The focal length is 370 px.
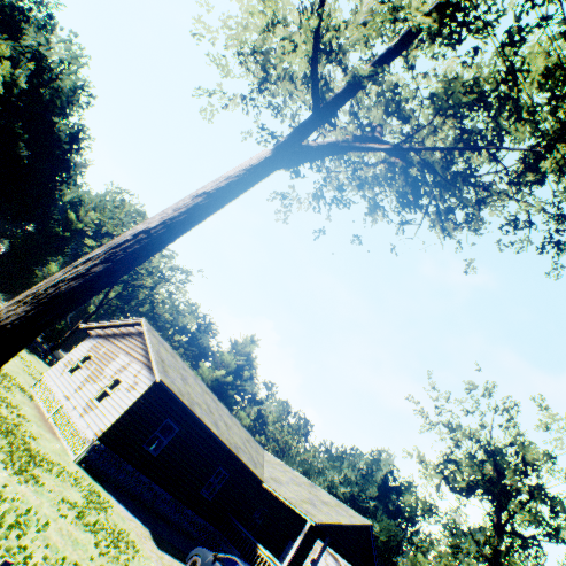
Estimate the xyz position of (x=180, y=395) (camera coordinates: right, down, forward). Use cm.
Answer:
(-487, 541, 1850)

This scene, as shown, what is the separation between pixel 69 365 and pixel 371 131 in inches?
875

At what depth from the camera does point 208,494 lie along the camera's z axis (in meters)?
24.3

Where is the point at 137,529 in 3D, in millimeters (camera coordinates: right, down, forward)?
(-5514, 9439, 14948)

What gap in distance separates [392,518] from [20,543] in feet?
227

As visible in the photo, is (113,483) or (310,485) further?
(310,485)

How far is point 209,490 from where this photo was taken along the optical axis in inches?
962

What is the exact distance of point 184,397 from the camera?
61.7ft

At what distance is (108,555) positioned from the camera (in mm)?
10700

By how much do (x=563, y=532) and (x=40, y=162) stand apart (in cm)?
6929

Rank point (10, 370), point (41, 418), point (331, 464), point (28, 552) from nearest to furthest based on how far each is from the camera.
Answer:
1. point (28, 552)
2. point (41, 418)
3. point (10, 370)
4. point (331, 464)

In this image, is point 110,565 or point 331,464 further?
point 331,464

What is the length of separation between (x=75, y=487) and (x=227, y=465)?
1002cm

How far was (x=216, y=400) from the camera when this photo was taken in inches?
1041

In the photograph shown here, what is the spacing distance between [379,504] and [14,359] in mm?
60553

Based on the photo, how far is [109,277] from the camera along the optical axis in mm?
6009

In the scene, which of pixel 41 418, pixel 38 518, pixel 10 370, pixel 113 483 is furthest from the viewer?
pixel 10 370

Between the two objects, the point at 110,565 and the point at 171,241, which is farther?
the point at 110,565

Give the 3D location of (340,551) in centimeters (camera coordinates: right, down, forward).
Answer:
(372, 1686, 2352)

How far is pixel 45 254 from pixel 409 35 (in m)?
84.0

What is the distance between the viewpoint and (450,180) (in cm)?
1267

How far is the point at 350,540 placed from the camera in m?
22.7

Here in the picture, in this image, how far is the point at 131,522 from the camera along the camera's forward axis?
15171 mm
